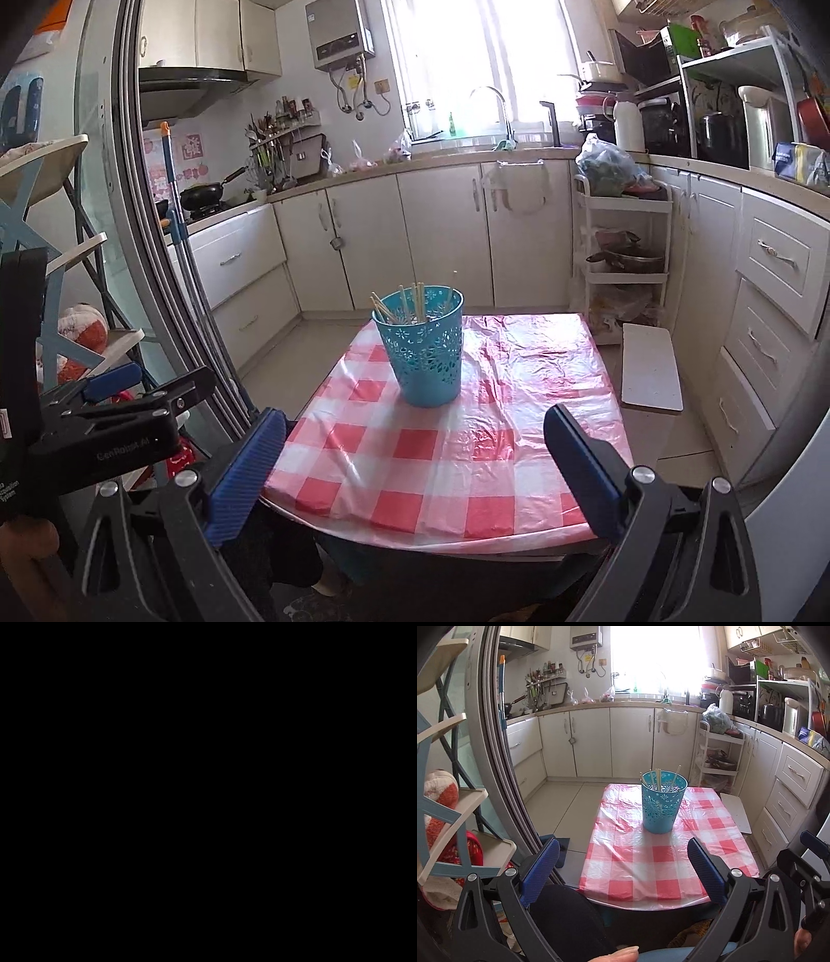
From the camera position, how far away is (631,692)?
61.74 inches

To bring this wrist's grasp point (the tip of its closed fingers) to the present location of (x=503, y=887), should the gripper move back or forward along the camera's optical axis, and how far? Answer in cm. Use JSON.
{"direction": "back", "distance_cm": 7.9}

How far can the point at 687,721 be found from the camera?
104.7cm

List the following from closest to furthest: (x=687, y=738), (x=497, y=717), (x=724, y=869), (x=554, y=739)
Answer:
1. (x=724, y=869)
2. (x=497, y=717)
3. (x=687, y=738)
4. (x=554, y=739)

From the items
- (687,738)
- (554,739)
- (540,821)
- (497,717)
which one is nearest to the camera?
(497,717)

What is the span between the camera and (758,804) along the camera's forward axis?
801 millimetres

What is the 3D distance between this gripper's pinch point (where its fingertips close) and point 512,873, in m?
0.090

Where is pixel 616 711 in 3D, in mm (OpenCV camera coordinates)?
(-54, -685, 1196)

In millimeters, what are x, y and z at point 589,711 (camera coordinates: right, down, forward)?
(-280, -705, 1212)

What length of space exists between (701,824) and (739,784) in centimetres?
93.1

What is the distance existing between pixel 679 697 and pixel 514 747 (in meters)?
1.761

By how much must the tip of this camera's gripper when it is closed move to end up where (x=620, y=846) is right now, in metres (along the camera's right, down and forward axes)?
(-0.006, 0.113, 0.304)

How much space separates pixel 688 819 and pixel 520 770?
1.316m

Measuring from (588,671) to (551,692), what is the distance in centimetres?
49.4

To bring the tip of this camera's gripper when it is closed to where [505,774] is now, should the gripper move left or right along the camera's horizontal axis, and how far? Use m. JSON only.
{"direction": "left", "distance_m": 0.330}

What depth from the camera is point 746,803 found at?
97.1 centimetres

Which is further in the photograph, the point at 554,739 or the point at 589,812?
the point at 554,739

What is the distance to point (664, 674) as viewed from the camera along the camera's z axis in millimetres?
1397

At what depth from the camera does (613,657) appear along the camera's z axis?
132.4 cm

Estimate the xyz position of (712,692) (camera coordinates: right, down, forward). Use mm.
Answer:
(865, -968, 1113)

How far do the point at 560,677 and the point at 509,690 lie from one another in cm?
65.7

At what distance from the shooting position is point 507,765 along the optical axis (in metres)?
0.355

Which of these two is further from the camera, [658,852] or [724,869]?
[658,852]

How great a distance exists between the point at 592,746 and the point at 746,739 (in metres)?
1.334

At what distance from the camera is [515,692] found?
134.3cm

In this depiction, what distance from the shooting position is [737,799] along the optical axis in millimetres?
875

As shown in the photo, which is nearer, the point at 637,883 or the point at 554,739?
the point at 637,883
